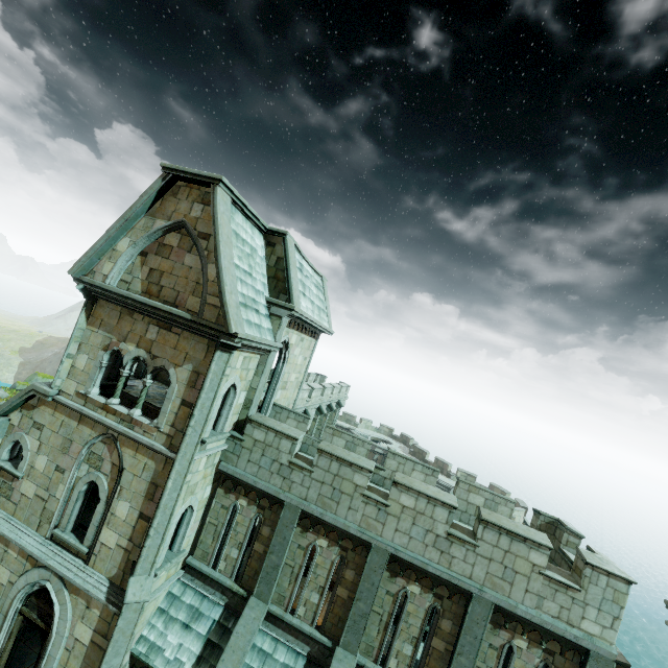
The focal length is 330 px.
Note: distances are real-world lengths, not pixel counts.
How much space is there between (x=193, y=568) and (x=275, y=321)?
9.47 metres

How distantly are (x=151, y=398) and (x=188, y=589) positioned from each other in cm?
732

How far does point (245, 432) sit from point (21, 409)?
7936 mm

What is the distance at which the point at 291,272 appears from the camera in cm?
1330

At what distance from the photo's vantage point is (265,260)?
1384cm

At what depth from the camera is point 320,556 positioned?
1138 centimetres

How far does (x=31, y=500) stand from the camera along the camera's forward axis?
37.0 ft

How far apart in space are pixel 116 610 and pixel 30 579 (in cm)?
339

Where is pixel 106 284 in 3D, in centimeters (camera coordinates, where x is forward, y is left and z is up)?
(1130, 768, 168)

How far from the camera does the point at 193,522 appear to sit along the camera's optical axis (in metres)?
12.1

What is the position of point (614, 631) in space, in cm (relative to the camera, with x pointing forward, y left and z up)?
(924, -775, -825)

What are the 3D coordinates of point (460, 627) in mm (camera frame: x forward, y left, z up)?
(10094, -3832, -8879)

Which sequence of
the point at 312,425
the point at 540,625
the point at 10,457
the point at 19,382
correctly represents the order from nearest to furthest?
the point at 540,625
the point at 10,457
the point at 312,425
the point at 19,382

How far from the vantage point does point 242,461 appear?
1222cm

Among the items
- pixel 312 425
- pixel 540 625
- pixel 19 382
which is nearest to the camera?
pixel 540 625

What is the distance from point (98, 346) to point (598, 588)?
17.2 meters

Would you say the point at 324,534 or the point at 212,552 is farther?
the point at 212,552

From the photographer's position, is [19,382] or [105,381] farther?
[19,382]

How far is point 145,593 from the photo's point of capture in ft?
32.1

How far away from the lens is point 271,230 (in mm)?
13648

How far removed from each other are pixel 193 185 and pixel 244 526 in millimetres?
12079

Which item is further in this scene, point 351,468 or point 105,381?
point 105,381

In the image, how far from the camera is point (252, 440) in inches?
483
